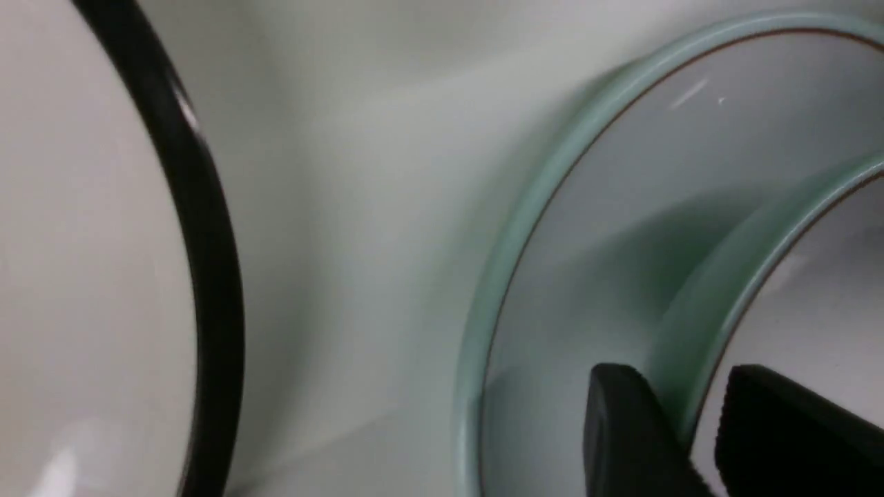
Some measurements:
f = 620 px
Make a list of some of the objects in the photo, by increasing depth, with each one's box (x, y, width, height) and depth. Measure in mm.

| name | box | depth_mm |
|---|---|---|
| white plate black rim | [71, 0, 173, 497] | 89 |
| light green plate | [453, 12, 431, 485] | 141 |

